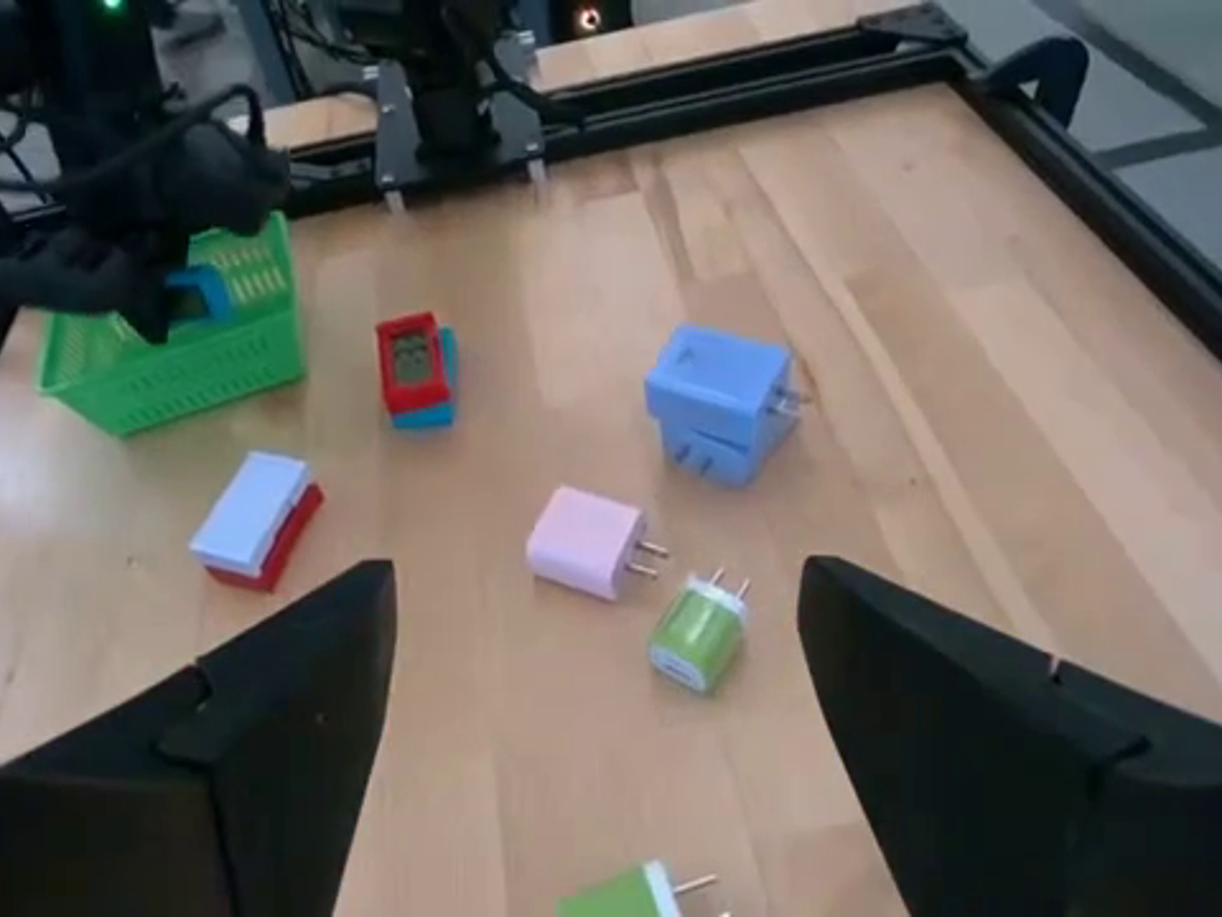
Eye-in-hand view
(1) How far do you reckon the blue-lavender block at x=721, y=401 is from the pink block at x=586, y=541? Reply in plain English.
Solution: The distance separating the blue-lavender block at x=721, y=401 and the pink block at x=586, y=541 is roughly 87 millimetres.
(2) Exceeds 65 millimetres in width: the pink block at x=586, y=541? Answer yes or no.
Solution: no
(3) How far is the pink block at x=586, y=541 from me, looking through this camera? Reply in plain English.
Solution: The pink block at x=586, y=541 appears at a camera distance of 369 millimetres.
